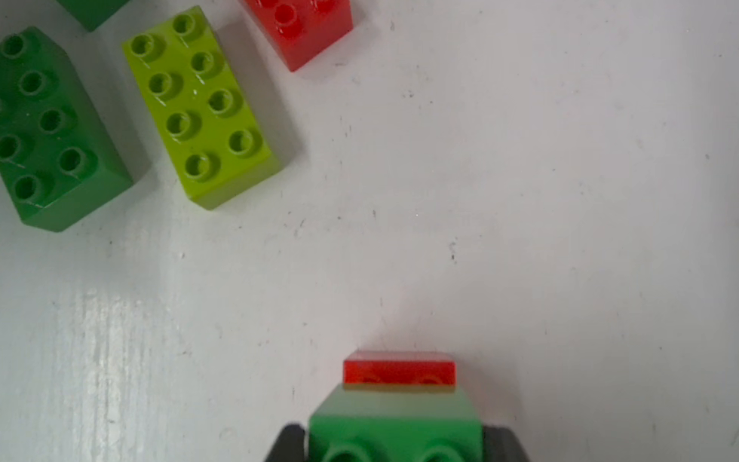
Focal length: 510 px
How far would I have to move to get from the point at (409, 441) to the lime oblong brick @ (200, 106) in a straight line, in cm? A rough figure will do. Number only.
14
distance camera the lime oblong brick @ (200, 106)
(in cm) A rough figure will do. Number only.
18
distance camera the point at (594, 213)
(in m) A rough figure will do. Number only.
0.19
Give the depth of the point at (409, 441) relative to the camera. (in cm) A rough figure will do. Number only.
9
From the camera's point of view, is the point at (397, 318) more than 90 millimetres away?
Yes
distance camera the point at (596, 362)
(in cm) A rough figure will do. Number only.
18
